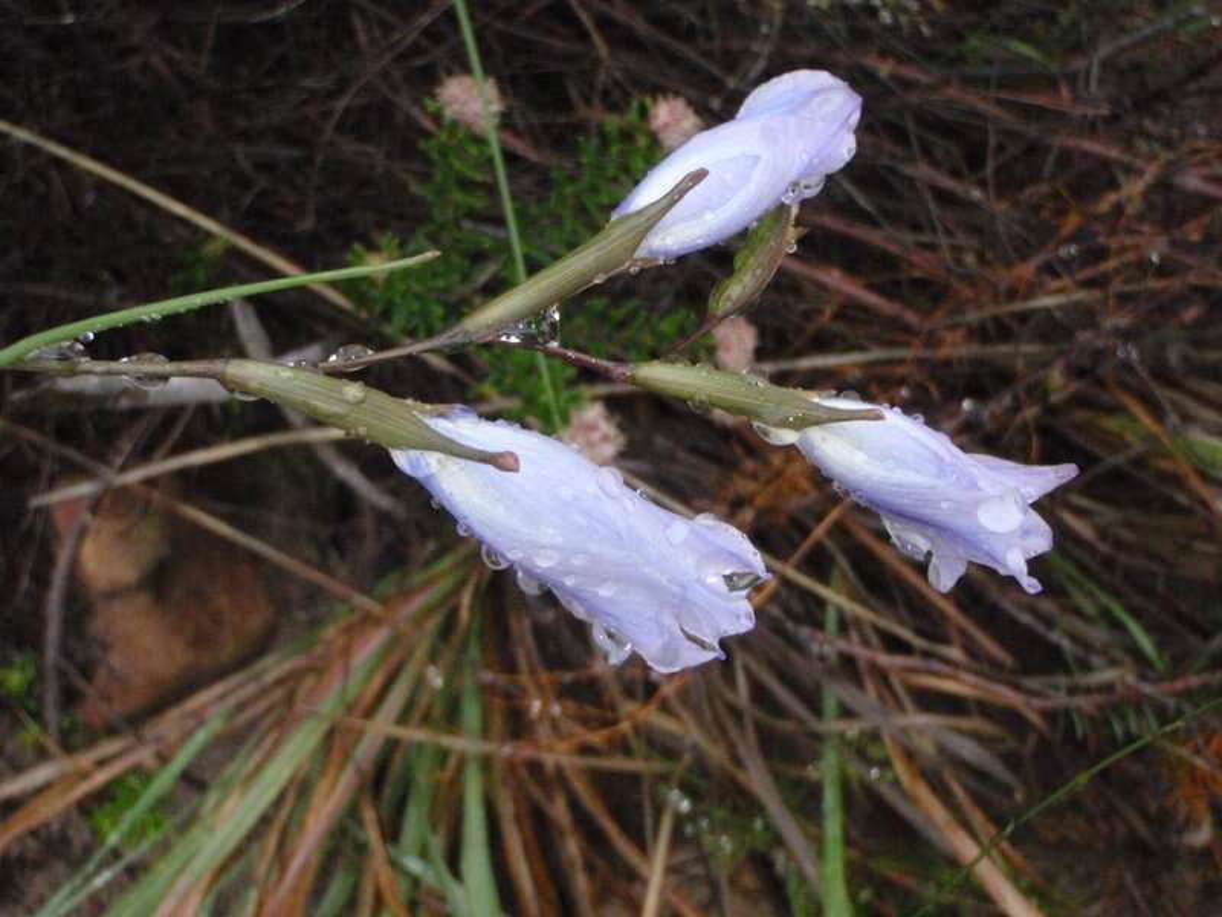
Input: What's the camera's distance to the flower bud at 938,492?
Output: Approximately 151mm
Input: Tell me the distance from the viewpoint to the flower tube at 596,544.
Output: Approximately 146mm
Input: Where along the depth axis is the surface at 770,181, counting from the camera?
Output: Approximately 160mm
Input: How far is the surface at 619,573 from where the picture was taken?
Output: Approximately 146mm
Input: How far away does the surface at 1010,546 sit from the point where this was shot?
Output: Approximately 151mm
Input: From where this photo was taken, how far away is the surface at 978,488?
Output: Approximately 151mm
Input: what's the real distance the flower tube at 596,544 to the flower bud at 938,492
Output: Approximately 28mm
